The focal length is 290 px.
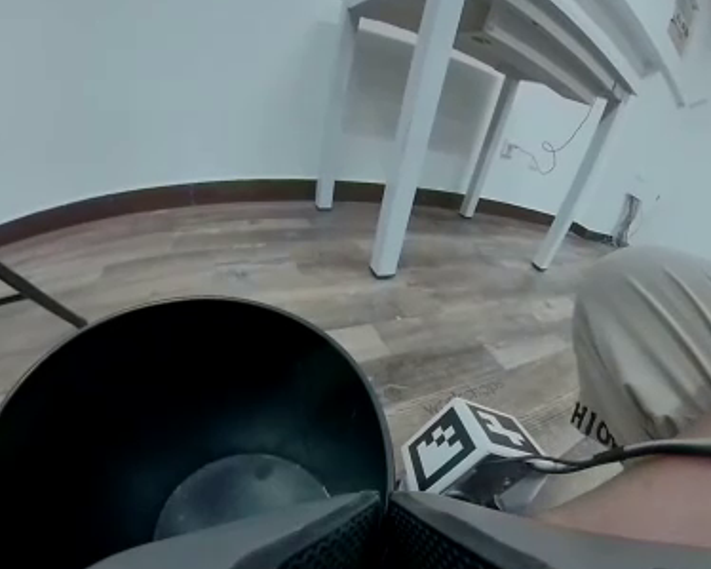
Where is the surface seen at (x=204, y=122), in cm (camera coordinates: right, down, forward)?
(-51.5, -57.2, 92.4)

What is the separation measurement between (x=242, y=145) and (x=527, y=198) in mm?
1538

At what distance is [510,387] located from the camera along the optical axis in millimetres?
484

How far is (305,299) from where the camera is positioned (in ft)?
2.07

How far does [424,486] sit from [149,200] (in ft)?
4.00

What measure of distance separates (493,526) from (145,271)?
82.9cm

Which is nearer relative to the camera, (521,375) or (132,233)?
(521,375)

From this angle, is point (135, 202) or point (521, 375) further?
point (135, 202)

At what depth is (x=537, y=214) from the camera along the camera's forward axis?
1.66 metres

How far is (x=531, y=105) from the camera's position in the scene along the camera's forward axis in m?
1.27

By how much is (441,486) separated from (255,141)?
1.17 metres

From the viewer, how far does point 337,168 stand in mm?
1192

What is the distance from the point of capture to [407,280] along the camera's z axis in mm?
763

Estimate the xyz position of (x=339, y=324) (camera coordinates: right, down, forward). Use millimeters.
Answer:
(-33, 79, 578)

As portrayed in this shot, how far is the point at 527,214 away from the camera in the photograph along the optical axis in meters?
1.63

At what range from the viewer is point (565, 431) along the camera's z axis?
1.312ft

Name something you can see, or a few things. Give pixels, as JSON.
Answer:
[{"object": "trash bin", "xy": [151, 436]}]

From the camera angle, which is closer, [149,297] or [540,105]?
[149,297]
